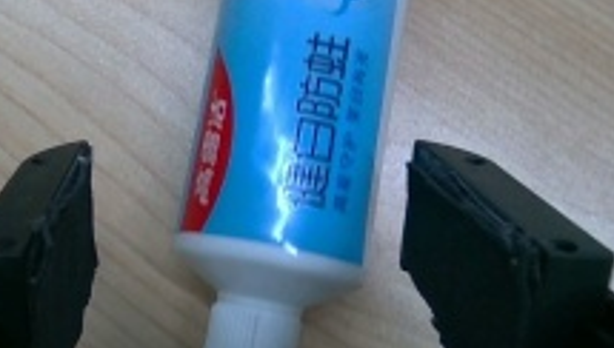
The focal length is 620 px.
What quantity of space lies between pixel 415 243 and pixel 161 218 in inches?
2.50

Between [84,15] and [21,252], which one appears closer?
[21,252]

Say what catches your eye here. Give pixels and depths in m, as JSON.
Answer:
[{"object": "toothpaste tube", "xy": [307, 81], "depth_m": 0.114}]

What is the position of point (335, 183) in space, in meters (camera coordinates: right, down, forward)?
(0.005, 0.002, 0.112)

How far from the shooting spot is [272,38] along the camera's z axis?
0.380 feet

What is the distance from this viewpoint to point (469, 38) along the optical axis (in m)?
0.154

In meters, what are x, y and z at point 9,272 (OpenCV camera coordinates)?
(-0.032, 0.011, 0.063)

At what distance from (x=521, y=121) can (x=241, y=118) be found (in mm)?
72

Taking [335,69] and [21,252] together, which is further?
[335,69]

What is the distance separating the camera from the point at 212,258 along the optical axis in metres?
0.110

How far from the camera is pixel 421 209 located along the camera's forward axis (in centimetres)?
10.5

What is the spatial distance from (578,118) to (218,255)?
0.302ft

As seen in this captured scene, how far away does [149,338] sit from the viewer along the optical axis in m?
0.139

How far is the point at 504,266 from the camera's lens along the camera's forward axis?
0.257ft

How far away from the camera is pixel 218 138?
0.114 metres

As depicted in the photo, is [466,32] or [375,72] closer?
[375,72]

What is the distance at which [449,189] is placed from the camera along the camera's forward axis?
0.300 ft
